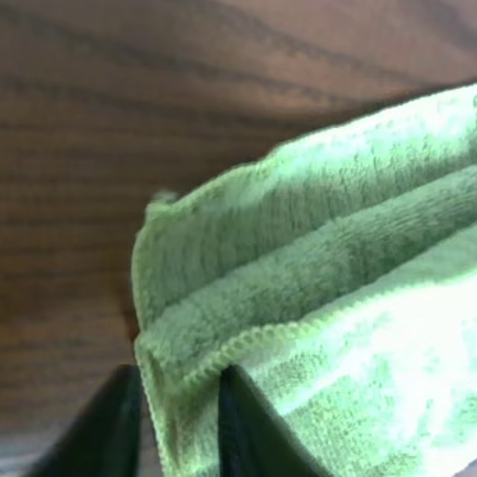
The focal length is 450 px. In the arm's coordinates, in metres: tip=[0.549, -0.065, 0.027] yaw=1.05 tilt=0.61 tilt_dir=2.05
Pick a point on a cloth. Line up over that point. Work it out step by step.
Cloth: pixel (384, 267)
Where the gripper would land: (148, 368)
Error right in the image: about 0.083 m
Error up in the image: about 0.024 m
Image right, in the arm's axes = (cos(yaw), sin(yaw)) = (cos(1.05), sin(1.05)) = (0.498, 0.867)
Image up, in the arm's axes = (-sin(yaw), cos(yaw)) = (-0.867, 0.498)
Move = error right * image right + error up * image up = 0.083 * (0.498, 0.867) + 0.024 * (-0.867, 0.498) = (0.021, 0.084) m
New position = tip + move = (0.549, -0.065) + (0.021, 0.084) = (0.570, 0.019) m
Distance to move = sqrt(0.021^2 + 0.084^2) = 0.087 m
Lined up before moving (within 0.02 m)? 0.087 >= 0.02, so no
